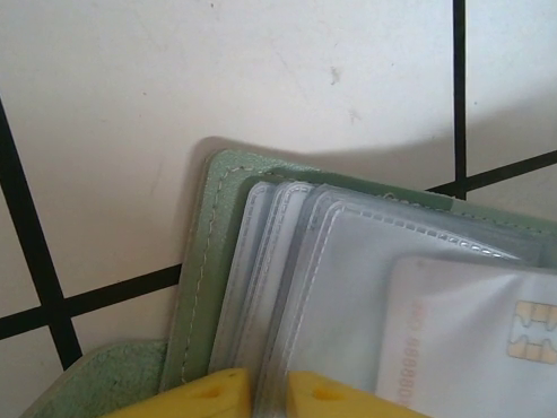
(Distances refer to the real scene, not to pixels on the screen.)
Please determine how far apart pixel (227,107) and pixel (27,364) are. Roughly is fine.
6 cm
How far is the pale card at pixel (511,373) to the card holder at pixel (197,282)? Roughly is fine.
7 cm
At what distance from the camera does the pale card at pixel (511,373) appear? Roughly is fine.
9 cm
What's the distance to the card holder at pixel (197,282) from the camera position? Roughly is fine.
9 cm
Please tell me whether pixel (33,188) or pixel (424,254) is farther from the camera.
pixel (424,254)
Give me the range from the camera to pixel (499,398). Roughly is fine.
9 cm
